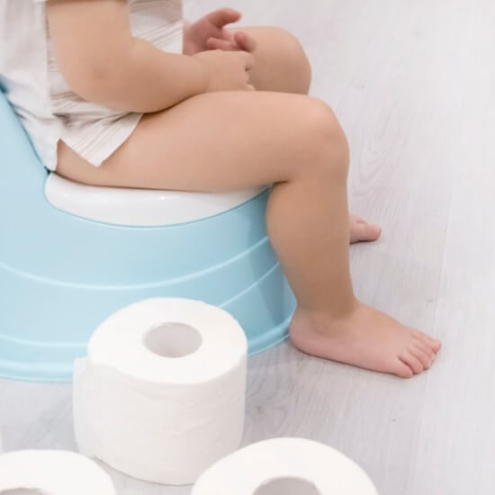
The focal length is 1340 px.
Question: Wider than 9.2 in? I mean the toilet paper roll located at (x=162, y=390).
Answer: No

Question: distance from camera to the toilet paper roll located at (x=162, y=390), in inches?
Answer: Approx. 34.1 in

